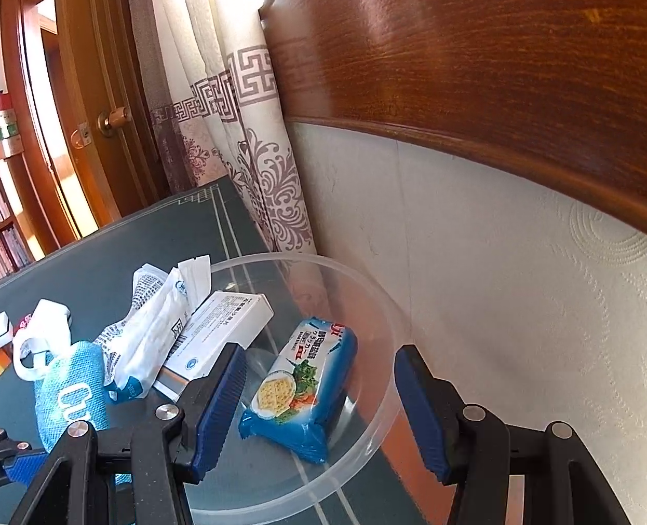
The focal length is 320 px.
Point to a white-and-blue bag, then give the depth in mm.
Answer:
[151,330], 194 mm

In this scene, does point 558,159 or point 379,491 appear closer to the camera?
point 558,159

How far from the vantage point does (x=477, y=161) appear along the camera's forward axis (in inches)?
3.22

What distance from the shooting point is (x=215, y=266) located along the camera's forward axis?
28.4cm

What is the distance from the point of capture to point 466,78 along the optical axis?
2.78 inches

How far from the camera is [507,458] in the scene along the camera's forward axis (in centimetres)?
5.5

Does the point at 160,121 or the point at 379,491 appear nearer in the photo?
the point at 379,491

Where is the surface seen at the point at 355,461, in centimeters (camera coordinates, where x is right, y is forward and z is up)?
(1.5, 12.7, -9.2)

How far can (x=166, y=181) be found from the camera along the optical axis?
94.7 cm

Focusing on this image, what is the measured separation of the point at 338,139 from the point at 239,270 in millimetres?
152

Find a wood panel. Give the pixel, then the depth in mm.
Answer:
[525,70], 52 mm

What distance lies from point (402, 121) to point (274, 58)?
0.604ft

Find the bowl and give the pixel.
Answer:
(369, 424)

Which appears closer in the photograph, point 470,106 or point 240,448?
point 470,106

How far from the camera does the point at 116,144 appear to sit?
25.90 inches

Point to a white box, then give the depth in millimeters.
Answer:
[225, 324], 221 millimeters

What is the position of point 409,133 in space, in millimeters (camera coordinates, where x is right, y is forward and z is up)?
(32, 108, 48)

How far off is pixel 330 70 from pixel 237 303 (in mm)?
175

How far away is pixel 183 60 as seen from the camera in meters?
0.333

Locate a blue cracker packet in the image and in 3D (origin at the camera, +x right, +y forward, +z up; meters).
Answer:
(302, 382), at (-0.012, 0.181, -0.071)

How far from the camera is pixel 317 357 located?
19.4 cm

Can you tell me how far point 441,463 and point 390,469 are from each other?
0.105m
